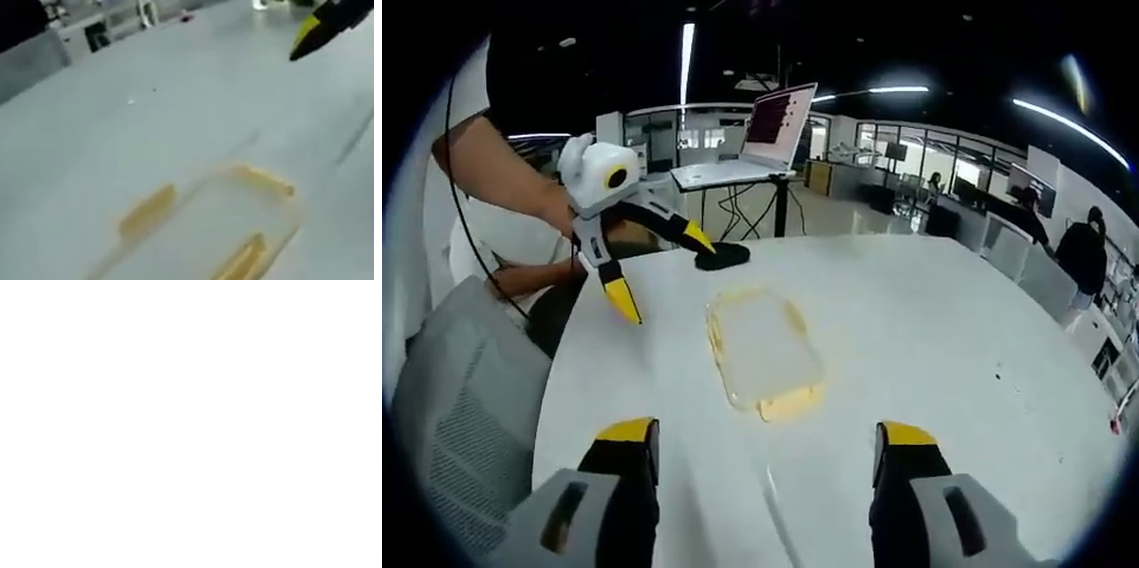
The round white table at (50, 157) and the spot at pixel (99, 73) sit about 38.1 centimetres from each other.
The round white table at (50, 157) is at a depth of 42.0 centimetres.
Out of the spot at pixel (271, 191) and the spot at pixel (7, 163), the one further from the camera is the spot at pixel (7, 163).
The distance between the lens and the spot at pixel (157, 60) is 69.3 centimetres.
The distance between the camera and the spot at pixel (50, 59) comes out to 107.0 centimetres.
